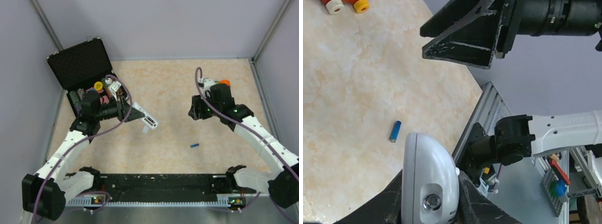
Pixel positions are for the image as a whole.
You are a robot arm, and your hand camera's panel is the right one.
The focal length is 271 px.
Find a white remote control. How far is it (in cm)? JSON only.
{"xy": [428, 180], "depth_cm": 8.6}
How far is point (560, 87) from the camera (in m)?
0.78
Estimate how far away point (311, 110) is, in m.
0.37
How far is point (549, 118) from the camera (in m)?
0.53
